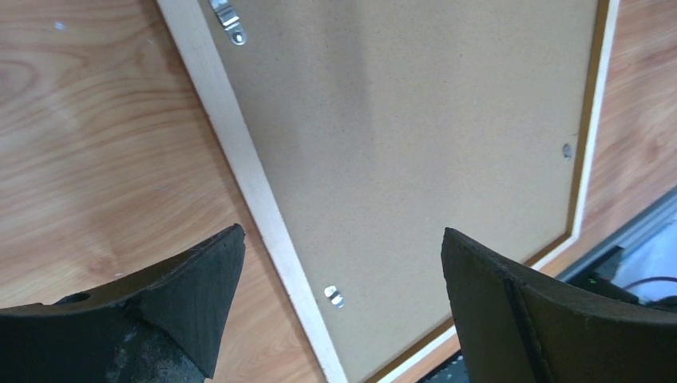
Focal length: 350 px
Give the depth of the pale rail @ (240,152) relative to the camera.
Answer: It's about 0.192 metres away.
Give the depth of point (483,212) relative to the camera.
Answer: It's about 0.315 metres away.
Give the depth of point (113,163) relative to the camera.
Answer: It's about 0.163 metres away.
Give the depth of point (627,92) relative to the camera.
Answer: It's about 0.383 metres away.
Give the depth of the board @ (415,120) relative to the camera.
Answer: It's about 0.243 metres away.
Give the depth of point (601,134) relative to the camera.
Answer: It's about 0.388 metres away.
